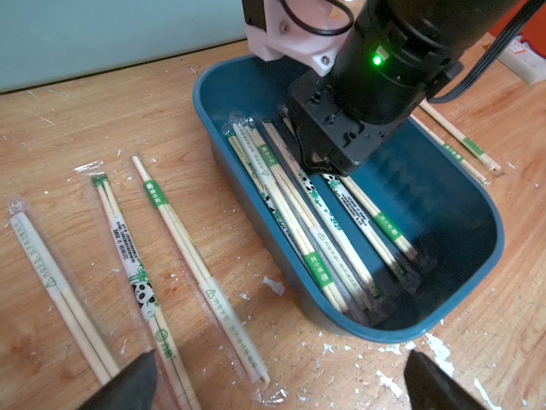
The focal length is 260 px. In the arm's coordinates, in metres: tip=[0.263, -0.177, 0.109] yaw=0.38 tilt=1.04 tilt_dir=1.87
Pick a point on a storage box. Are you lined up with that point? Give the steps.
Storage box: pixel (444, 202)
Spot straight below the gripper: (260, 376)
Error right in the picture ≈ 0.153 m
Error up in the picture ≈ 0.121 m
Picture right, in the arm's axes = (cos(yaw), sin(yaw)) = (cos(0.38), sin(0.38)) = (0.929, 0.371)
Picture up, in the arm's axes = (-sin(yaw), cos(yaw)) = (-0.371, 0.929)
Move = error right · picture right + error up · picture up = 0.153 · (0.929, 0.371) + 0.121 · (-0.371, 0.929) = (0.097, 0.169) m
New position = tip + move = (0.263, -0.177) + (0.097, 0.169) = (0.360, -0.008) m
Length of the move = √(0.097² + 0.169²) = 0.195 m
Lined up (within 0.02 m)? 0.195 ≥ 0.02, so no
